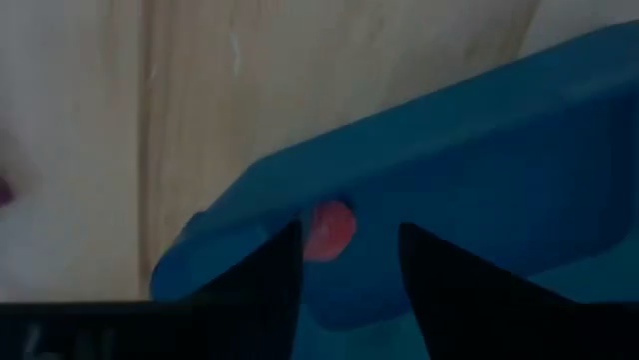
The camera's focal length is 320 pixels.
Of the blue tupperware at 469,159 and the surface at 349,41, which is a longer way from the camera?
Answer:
the blue tupperware at 469,159
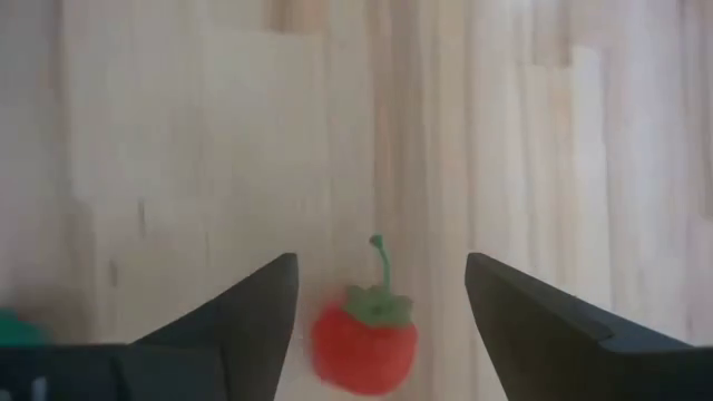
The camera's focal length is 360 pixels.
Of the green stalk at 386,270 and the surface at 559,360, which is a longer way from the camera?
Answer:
the green stalk at 386,270
